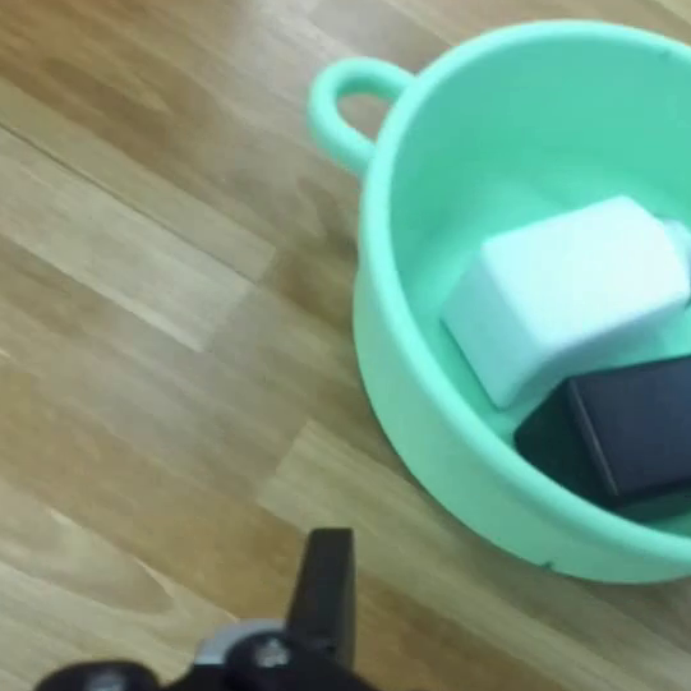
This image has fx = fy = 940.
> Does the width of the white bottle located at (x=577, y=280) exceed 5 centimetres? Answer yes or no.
No.
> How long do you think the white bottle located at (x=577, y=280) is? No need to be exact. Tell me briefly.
close to 7 centimetres
